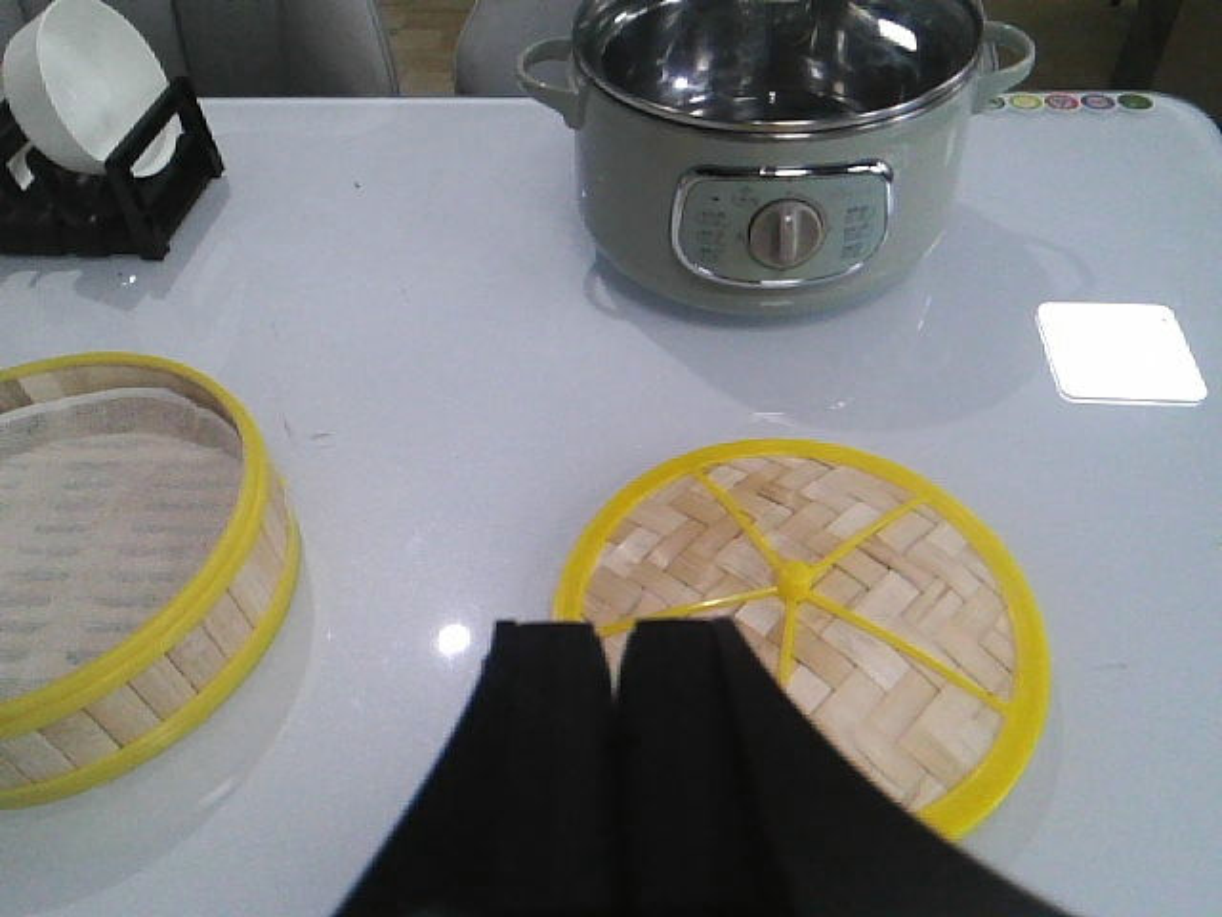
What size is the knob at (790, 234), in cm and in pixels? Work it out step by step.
Real span ~ 4.1 cm
Edges: (749, 234), (823, 234)
Span in pixels = 823 - 749 = 74 px
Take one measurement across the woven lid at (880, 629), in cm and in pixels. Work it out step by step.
Real span ~ 21.4 cm
Edges: (616, 496), (1043, 711)
Span in pixels = sqrt((1043 - 616)**2 + (711 - 496)**2) = 478 px
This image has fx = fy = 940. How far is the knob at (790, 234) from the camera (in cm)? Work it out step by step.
Distance from the camera = focal length * real span / span in pixels = 940 * 4.1 / 74 = 52.1 cm
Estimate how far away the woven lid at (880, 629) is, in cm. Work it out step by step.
Distance from the camera = focal length * real span / span in pixels = 940 * 21.4 / 478 = 42.1 cm
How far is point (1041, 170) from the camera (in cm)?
70.3
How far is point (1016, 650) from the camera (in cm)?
41.4
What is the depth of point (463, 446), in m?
0.542
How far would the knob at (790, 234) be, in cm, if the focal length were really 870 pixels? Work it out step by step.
Distance from the camera = focal length * real span / span in pixels = 870 * 4.1 / 74 = 48.2 cm
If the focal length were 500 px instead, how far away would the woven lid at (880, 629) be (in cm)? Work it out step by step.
Distance from the camera = focal length * real span / span in pixels = 500 * 21.4 / 478 = 22.4 cm
